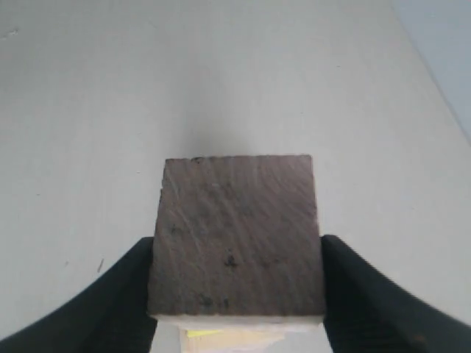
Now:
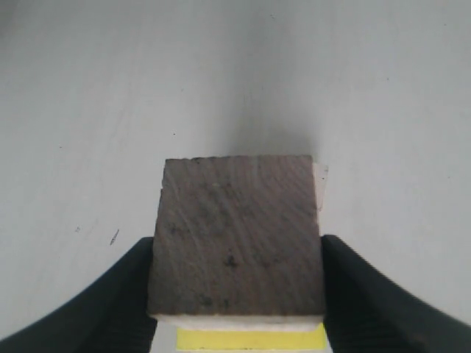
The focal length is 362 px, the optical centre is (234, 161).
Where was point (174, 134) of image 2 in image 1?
[142, 173]
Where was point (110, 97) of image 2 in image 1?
[81, 147]
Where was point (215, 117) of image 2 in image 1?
[176, 156]
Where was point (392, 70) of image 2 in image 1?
[310, 106]
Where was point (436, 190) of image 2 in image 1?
[351, 195]
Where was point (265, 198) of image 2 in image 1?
moved
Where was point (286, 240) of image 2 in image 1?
moved
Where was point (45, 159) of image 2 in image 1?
[30, 207]
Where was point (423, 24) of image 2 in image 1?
[328, 68]
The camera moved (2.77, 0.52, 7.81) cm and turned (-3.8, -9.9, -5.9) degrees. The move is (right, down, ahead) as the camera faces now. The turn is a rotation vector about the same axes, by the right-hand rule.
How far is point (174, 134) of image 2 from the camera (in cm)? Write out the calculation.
In image 1: (142, 173)
Lens distortion: small
Without the rotation = (142, 173) rotated by (3.8, 9.9, 5.9) degrees = (207, 143)
Shift in x = 207 − 174 = 33 px
Pixels from centre = 207 − 234 = -27 px
Depth = (focal length × move right − pixels from centre × move ahead) / shift = (362 × 2.77 − (-27) × 7.81) / 33 = (1002.74 − (-210.87)) / 33 = 1213.61 / 33 = 36.8 cm
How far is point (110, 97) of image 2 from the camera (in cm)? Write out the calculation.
In image 1: (81, 147)
Lens distortion: small
Without the rotation = (81, 147) rotated by (3.8, 9.9, 5.9) degrees = (153, 112)
Shift in x = 153 − 110 = 43 px
Pixels from centre = 153 − 234 = -81 px
Depth = (focal length × move right − pixels from centre × move ahead) / shift = (362 × 2.77 − (-81) × 7.81) / 43 = (1002.74 − (-632.61)) / 43 = 1635.35 / 43 = 38.0 cm
